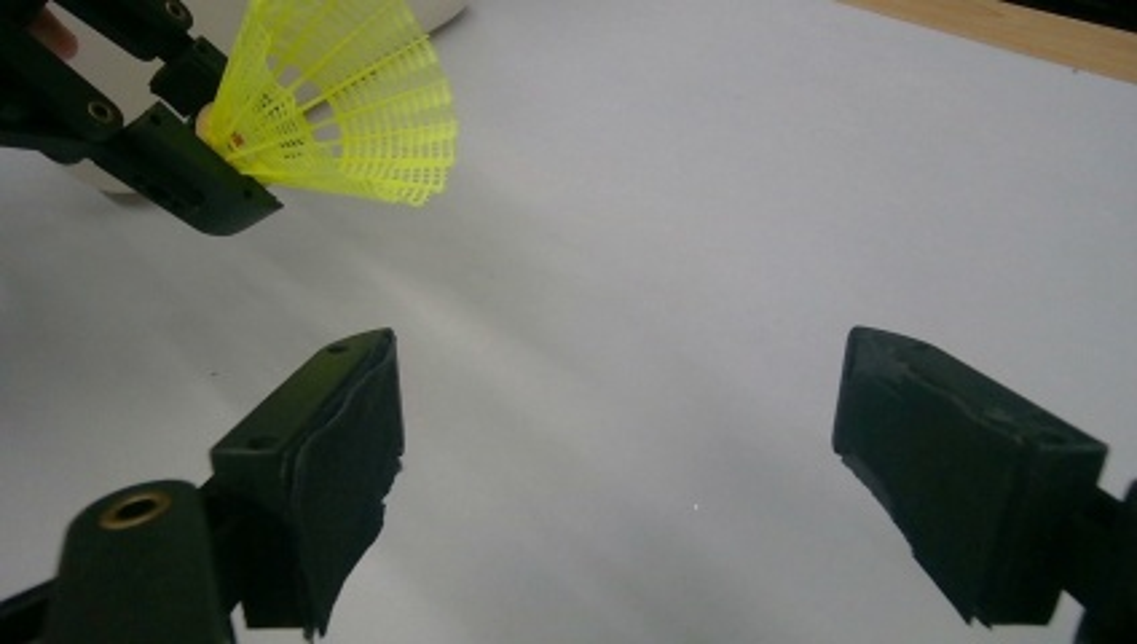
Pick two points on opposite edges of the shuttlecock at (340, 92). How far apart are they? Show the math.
Actual size ≈ 5.9 cm
Endpoints: (225, 76), (450, 109)
Size in pixels = √((450 - 225)² + (109 - 76)²) = 227 px
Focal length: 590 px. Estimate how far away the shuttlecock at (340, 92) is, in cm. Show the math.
Distance from the camera = focal length · actual size / size in pixels = 590 · 5.9 / 227 = 15.3 cm
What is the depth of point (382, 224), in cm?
25.8
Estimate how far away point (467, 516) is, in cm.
18.0
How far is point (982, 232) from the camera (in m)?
0.24
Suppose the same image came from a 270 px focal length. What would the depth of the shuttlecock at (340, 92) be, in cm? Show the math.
Distance from the camera = focal length · actual size / size in pixels = 270 · 5.9 / 227 = 7.0 cm
